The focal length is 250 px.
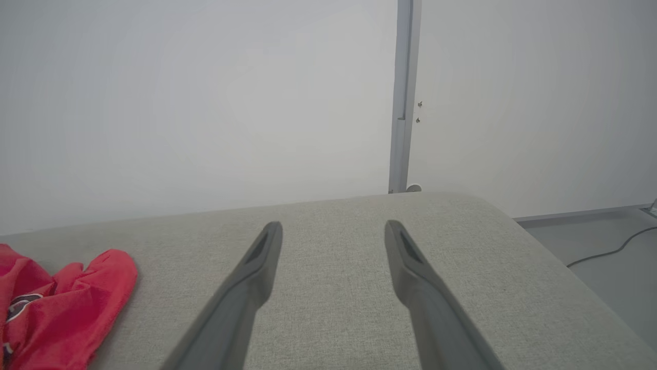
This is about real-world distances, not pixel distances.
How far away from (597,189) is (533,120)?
421mm

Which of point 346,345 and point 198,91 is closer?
point 346,345

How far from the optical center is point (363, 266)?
31.1cm

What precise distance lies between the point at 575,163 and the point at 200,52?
104.7 centimetres

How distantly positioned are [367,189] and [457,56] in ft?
1.226

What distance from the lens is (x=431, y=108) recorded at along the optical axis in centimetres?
61.8

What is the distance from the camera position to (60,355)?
0.677 ft

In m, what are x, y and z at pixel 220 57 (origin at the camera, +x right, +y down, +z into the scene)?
(-0.207, -0.250, 0.485)

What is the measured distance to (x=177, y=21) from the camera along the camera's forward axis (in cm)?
44.5

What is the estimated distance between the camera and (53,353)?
8.12 inches

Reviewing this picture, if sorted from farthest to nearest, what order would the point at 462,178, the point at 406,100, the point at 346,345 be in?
the point at 462,178, the point at 406,100, the point at 346,345

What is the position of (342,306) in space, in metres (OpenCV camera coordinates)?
(0.015, 0.125, 0.263)

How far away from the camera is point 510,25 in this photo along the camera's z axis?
540 millimetres

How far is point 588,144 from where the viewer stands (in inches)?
28.18

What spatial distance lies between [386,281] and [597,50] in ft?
2.635

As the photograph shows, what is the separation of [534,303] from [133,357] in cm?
40.1

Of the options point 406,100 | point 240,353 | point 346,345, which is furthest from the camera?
point 406,100

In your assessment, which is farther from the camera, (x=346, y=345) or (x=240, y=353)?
(x=346, y=345)

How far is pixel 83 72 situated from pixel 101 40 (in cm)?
7.3

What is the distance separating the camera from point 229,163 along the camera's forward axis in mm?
598

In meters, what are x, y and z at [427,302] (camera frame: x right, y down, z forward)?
(0.027, 0.032, 0.070)

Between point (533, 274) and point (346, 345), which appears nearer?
point (346, 345)

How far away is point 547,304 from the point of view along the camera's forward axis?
10.02 inches
